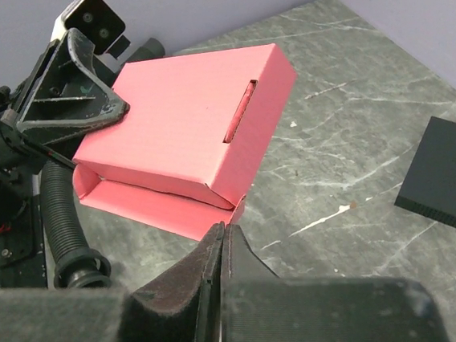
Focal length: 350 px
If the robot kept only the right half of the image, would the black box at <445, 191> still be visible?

yes

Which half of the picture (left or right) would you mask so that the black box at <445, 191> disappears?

right

